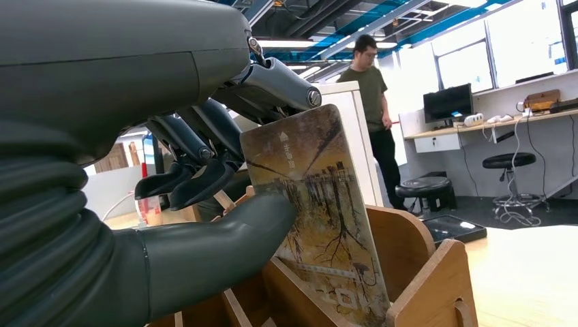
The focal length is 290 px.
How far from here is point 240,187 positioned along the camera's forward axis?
63.3cm

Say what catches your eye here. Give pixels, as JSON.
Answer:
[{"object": "room key card", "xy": [313, 212]}]

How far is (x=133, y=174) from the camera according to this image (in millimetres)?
1509

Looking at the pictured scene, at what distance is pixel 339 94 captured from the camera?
0.498 m
